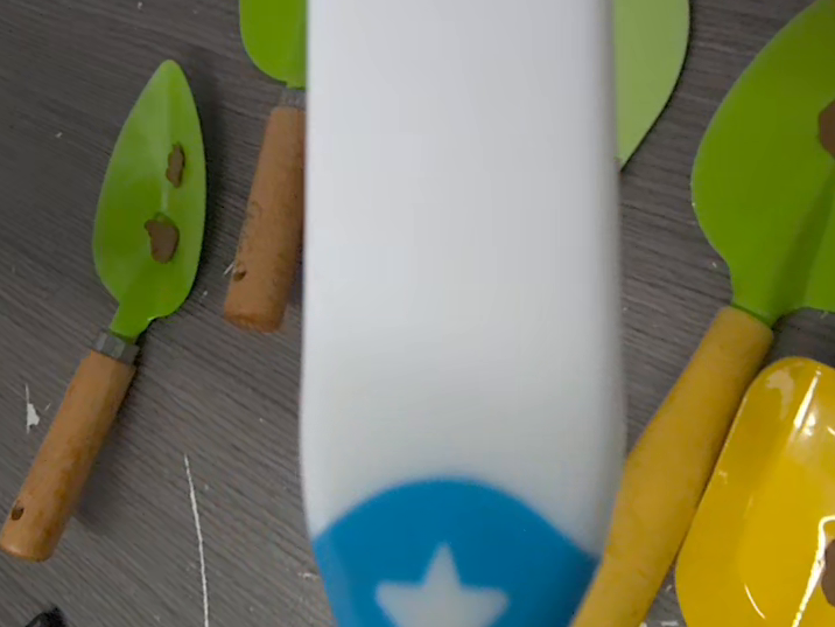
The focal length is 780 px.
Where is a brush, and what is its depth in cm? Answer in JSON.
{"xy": [453, 83], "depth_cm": 7.8}
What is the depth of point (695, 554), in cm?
22.0
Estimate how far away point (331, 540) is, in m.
0.074
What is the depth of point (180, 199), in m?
0.336
